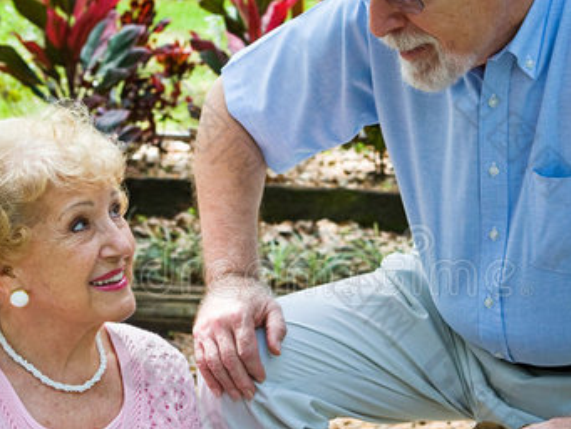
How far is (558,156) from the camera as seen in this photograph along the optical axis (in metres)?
2.12

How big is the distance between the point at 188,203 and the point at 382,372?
3099 mm

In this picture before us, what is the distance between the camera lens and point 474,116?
87.0 inches

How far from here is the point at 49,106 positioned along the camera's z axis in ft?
6.69

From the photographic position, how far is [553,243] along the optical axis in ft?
6.97

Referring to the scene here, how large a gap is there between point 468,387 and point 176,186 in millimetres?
3132

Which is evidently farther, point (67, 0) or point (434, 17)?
point (67, 0)

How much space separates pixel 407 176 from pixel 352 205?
9.55 feet

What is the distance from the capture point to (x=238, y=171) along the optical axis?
2.50 metres

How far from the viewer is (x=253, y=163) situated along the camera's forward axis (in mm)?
2534

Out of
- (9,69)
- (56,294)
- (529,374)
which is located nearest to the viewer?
(56,294)

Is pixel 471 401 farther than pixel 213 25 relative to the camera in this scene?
No

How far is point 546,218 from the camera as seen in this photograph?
2.12 metres

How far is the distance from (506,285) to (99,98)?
9.67 feet

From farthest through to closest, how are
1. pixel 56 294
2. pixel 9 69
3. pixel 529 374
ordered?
pixel 9 69 → pixel 529 374 → pixel 56 294

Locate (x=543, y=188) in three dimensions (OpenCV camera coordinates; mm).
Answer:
(441, -45, 2112)

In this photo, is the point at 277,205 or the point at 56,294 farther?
the point at 277,205

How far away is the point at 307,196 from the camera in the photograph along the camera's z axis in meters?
5.32

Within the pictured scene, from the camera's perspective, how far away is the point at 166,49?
5.31m

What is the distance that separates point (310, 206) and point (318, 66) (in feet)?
9.39

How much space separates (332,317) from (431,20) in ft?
1.93

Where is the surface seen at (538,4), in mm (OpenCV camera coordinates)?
(432, -359, 2119)

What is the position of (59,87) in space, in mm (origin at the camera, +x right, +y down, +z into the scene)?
(-912, -510, 5087)
